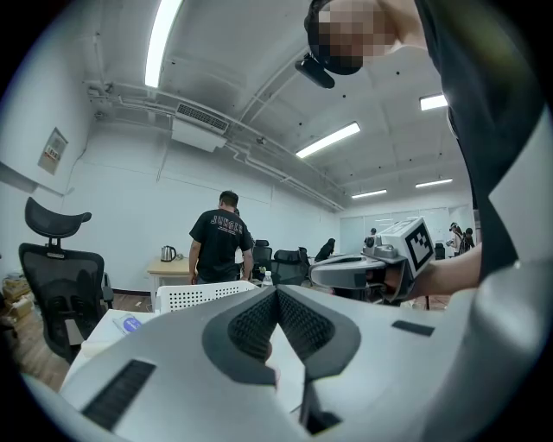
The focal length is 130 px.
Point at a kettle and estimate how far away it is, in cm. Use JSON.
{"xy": [168, 252], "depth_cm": 155.5}
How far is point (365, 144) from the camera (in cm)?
286.3
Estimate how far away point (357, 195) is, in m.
4.31
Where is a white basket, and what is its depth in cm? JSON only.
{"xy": [171, 298], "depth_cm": 35.4}
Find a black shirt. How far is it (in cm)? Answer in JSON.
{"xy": [219, 230], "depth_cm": 104.7}
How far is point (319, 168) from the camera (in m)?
4.40
